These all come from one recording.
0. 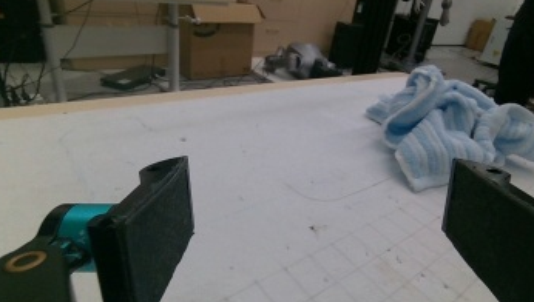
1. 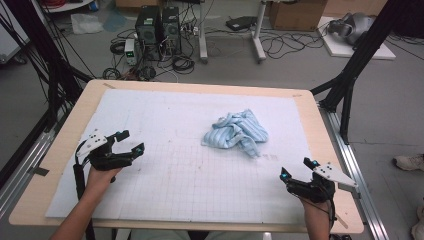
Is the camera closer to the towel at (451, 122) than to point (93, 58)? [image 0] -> Yes
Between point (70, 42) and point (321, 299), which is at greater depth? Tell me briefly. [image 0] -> Point (70, 42), by depth.
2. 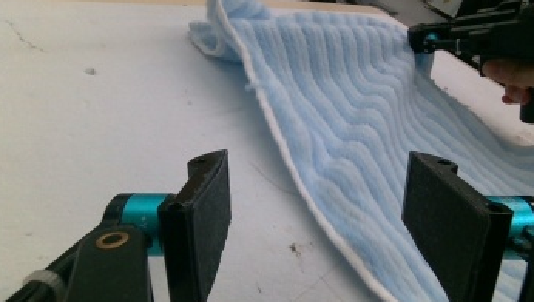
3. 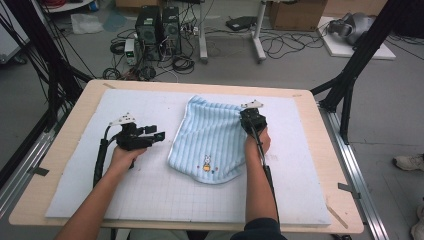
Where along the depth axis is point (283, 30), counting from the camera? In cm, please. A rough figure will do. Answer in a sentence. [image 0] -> It's 296 centimetres away.
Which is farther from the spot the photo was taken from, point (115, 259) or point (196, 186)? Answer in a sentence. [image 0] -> Point (196, 186) is the more distant one.
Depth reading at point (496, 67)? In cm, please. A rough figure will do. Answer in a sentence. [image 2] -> It's roughly 28 centimetres from the lens.
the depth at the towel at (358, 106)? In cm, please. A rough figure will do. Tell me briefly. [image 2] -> Looks like 25 centimetres.
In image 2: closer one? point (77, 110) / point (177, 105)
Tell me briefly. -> Point (77, 110).
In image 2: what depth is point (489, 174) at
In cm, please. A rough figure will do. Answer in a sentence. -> The depth is 26 centimetres.
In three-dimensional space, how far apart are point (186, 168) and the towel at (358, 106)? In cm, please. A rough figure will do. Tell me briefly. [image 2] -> Close to 14 centimetres.
